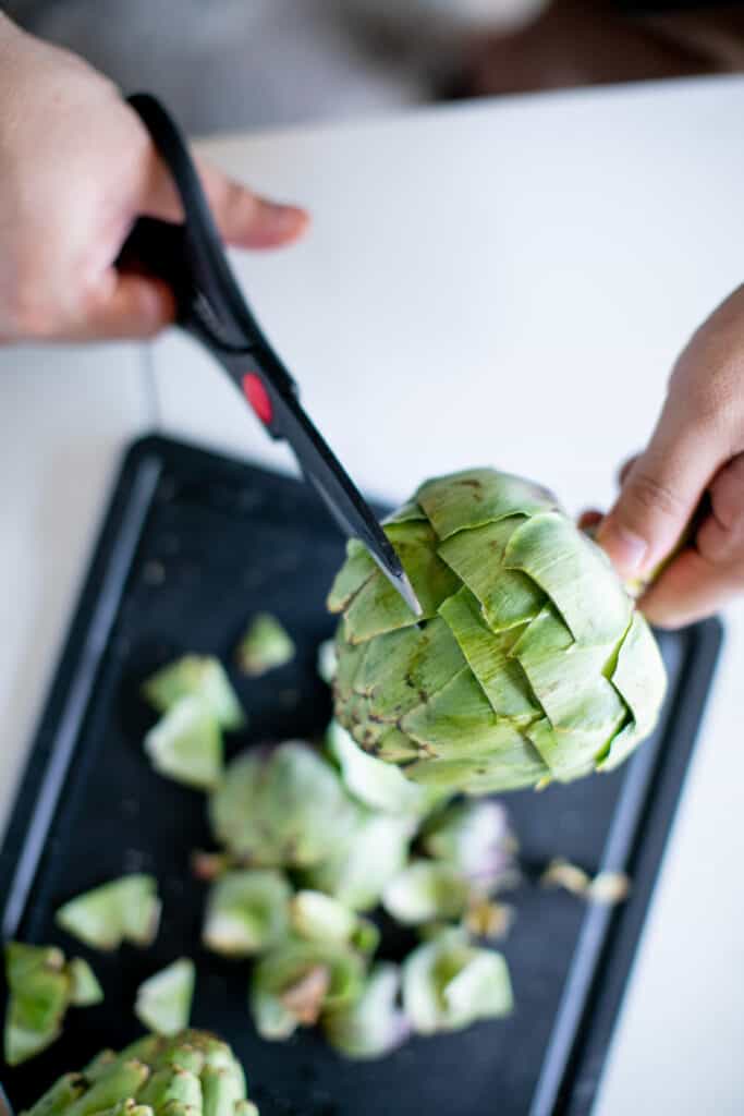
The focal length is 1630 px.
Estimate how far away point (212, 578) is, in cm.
63.9
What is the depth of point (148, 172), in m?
0.573
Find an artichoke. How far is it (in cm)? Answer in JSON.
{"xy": [492, 643], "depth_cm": 44.7}
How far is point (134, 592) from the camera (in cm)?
63.5
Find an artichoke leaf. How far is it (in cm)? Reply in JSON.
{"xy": [478, 499], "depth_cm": 45.9}
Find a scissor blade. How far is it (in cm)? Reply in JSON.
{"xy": [339, 494], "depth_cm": 46.8}
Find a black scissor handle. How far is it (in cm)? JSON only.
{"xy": [192, 249], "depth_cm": 54.7}
